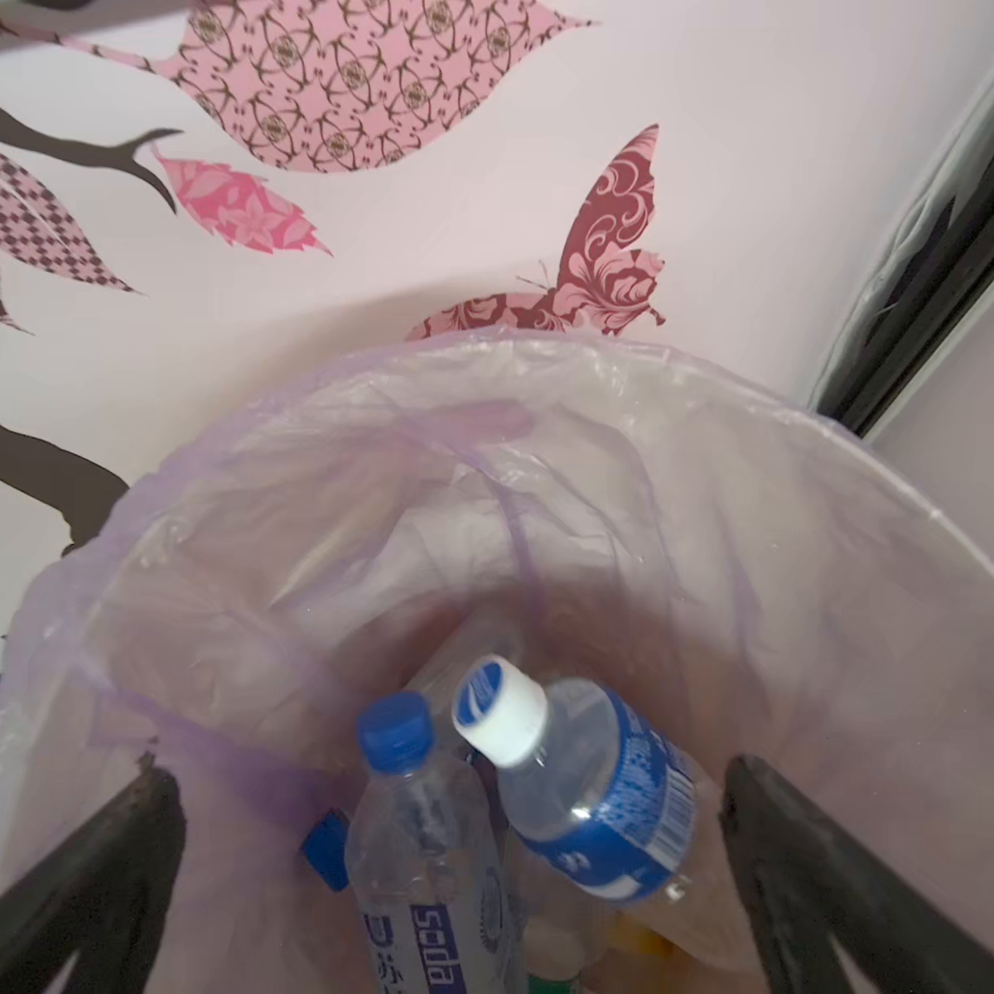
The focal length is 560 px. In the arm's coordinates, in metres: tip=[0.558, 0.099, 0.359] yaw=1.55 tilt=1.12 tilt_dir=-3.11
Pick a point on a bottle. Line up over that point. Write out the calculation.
Bottle: at (420, 840)
Going straight down, the gripper lands at: (490, 872)
Gap right in the picture ~ -0.028 m
Gap up in the picture ~ 0.010 m
Picture right, in the arm's axes = (cos(yaw), sin(yaw)) = (cos(1.55), sin(1.55)) = (0.021, 1.000)
Picture up, in the arm's axes = (-sin(yaw), cos(yaw)) = (-1.000, 0.021)
Move = gap right * picture right + gap up * picture up = -0.028 * (0.021, 1.000) + 0.010 * (-1.000, 0.021) = (-0.011, -0.028) m
New position = tip + move = (0.558, 0.099) + (-0.011, -0.028) = (0.547, 0.071) m
Distance to move = sqrt((-0.011)**2 + (-0.028)**2) = 0.030 m
Lined up to begin with (within 0.02 m)? 0.030 >= 0.02, so no
